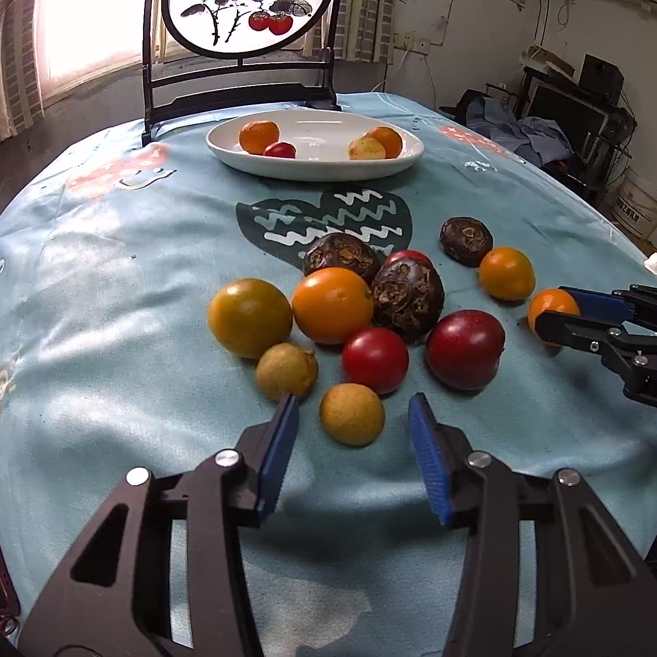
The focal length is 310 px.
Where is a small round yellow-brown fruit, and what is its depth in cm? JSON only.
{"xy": [350, 411], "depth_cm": 11.7}
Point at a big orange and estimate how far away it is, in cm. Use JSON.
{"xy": [331, 302], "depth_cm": 14.0}
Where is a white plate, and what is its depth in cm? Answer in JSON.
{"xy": [320, 135], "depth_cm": 38.1}
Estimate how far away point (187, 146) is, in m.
0.33
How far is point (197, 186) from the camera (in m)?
0.26
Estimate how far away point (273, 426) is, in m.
0.09
